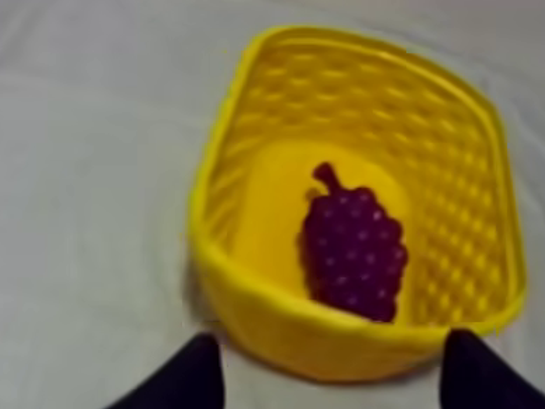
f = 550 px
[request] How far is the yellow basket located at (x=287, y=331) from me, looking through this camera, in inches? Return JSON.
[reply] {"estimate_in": 9.6}
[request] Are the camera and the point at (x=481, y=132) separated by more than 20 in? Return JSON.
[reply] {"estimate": false}
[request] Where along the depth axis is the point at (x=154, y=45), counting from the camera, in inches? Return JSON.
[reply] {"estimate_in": 18.4}
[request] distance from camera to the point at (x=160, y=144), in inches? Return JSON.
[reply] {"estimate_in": 15.8}
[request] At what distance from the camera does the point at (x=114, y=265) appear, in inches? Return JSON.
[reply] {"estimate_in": 13.2}
